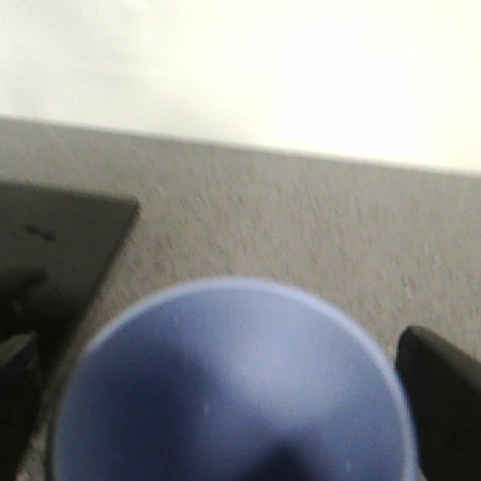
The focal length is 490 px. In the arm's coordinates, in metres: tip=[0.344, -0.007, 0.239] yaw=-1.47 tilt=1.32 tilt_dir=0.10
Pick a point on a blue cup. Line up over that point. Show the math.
Blue cup: at (228, 381)
Spot straight below the gripper: (224, 413)
Gap right in the picture ≈ 0.001 m
Gap up in the picture ≈ 0.006 m
Picture right, in the arm's axes = (cos(yaw), sin(yaw)) = (cos(-1.47), sin(-1.47)) = (0.101, -0.995)
Picture up, in the arm's axes = (-sin(yaw), cos(yaw)) = (0.995, 0.101)
Move = gap right × picture right + gap up × picture up = 0.001 × (0.101, -0.995) + 0.006 × (0.995, 0.101) = (0.006, 0.000) m
New position = tip + move = (0.344, -0.007) + (0.006, 0.000) = (0.350, -0.007) m
Length of the move = √(0.006² + 0.000²) = 0.006 m
Lined up to begin with (within 0.02 m)? 0.006 < 0.02, so yes
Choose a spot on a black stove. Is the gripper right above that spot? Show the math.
Black stove: at (1, 262)
Spot straight below the gripper: (224, 413)
Gap right in the picture ≈ -0.127 m
Gap up in the picture ≈ 0.154 m
Picture right, in the arm's axes = (cos(yaw), sin(yaw)) = (cos(-1.47), sin(-1.47)) = (0.101, -0.995)
Picture up, in the arm's axes = (-sin(yaw), cos(yaw)) = (0.995, 0.101)
Move = gap right × picture right + gap up × picture up = -0.127 × (0.101, -0.995) + 0.154 × (0.995, 0.101) = (0.140, 0.142) m
New position = tip + move = (0.344, -0.007) + (0.140, 0.142) = (0.484, 0.135) m
Length of the move = √(0.140² + 0.142²) = 0.199 m
Lined up (within 0.02 m)? 0.199 ≥ 0.02, so no
